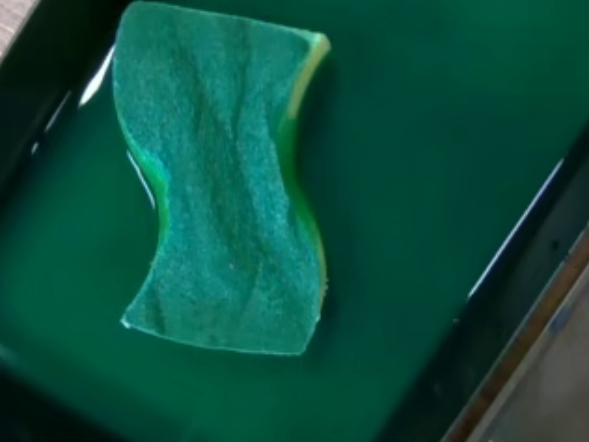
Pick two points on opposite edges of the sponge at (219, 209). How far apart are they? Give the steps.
Physical span ≈ 11.0 cm
Endpoints: (217, 347), (222, 15)
Span in the image = sqrt((222 - 217)^2 + (347 - 15)^2) = 332 px
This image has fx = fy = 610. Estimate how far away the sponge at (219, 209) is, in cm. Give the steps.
Distance = focal length * physical span / span in the image = 610 * 11.0 / 332 = 20.2 cm
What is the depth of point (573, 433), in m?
0.26
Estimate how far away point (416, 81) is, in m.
0.23
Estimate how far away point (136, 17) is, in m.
0.19
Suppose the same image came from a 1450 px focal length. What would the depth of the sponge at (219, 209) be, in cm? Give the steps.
Distance = focal length * physical span / span in the image = 1450 * 11.0 / 332 = 48.0 cm
